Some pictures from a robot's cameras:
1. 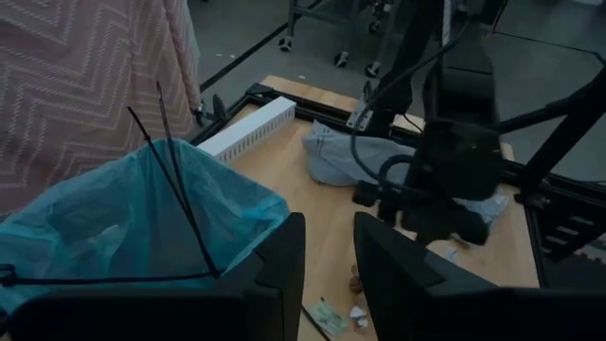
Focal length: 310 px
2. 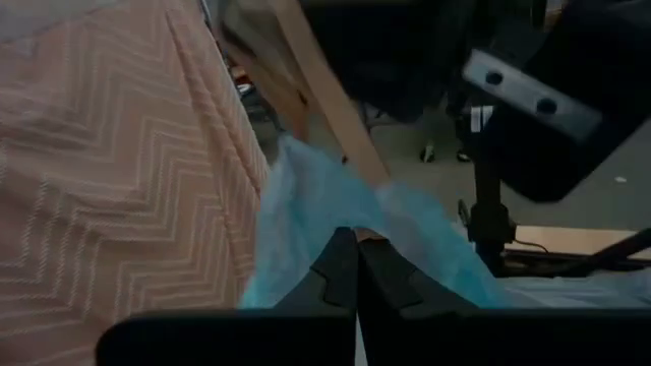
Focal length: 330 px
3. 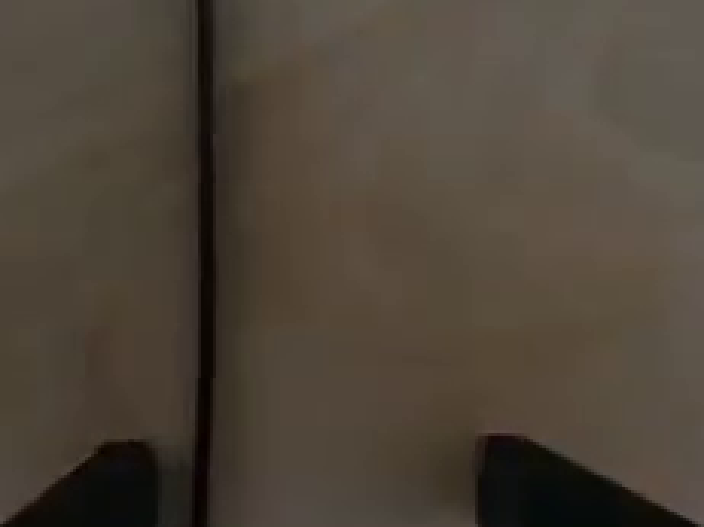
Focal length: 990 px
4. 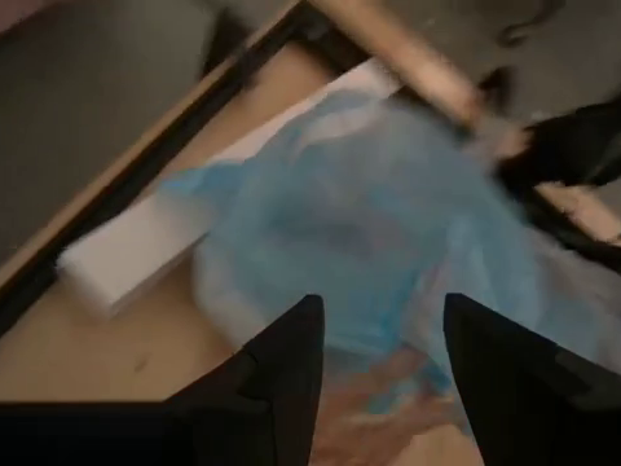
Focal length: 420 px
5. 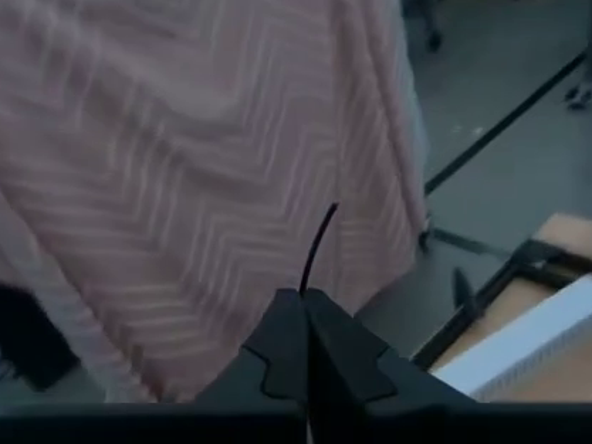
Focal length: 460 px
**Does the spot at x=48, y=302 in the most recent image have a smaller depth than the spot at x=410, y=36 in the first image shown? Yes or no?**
No.

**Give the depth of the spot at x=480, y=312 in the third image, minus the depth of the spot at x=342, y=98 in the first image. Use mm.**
-809 mm.

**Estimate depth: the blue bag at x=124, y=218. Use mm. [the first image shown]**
330 mm.

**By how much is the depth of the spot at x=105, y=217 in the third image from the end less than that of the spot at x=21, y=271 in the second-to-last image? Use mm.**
217 mm.

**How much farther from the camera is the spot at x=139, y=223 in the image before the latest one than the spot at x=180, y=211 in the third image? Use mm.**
227 mm.

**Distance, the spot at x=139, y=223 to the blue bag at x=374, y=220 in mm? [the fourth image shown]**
179 mm.

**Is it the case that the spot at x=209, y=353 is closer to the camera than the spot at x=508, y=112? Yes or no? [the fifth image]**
Yes.

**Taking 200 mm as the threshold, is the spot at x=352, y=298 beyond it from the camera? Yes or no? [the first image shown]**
Yes.

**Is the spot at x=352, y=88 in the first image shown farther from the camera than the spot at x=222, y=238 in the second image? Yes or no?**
Yes.

